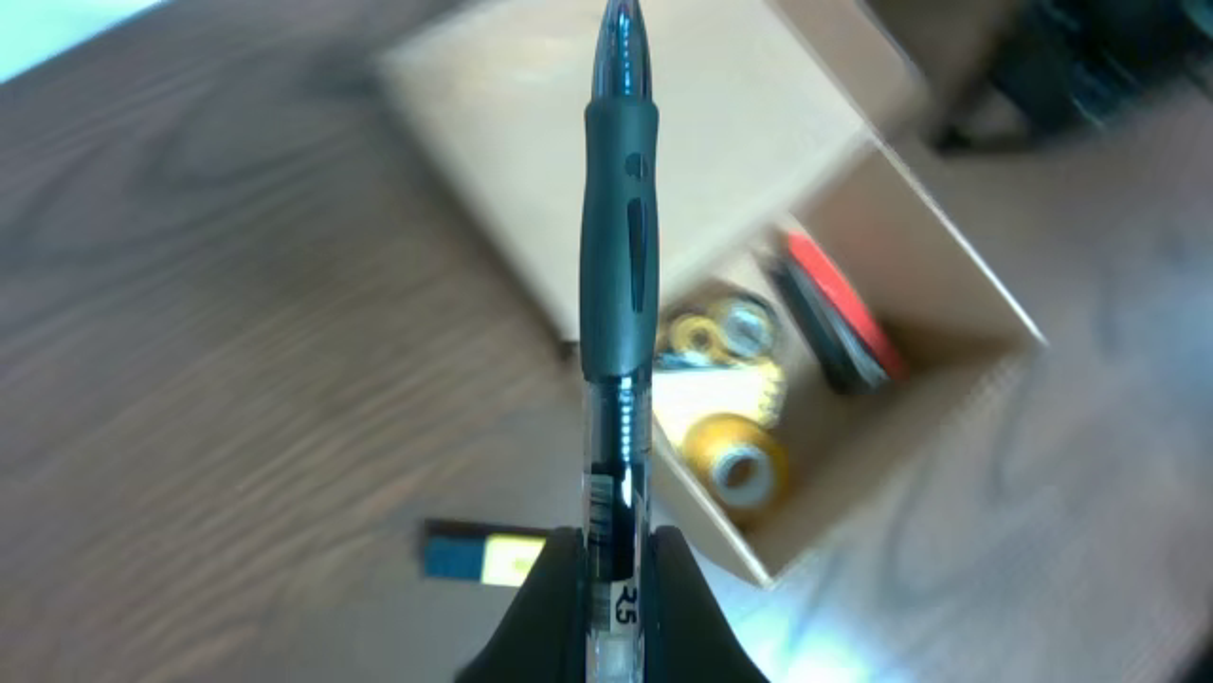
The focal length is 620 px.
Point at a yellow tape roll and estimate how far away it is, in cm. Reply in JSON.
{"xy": [734, 454], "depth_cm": 34.5}
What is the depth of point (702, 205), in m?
0.30
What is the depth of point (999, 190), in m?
0.44
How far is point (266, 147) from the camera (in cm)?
38.0
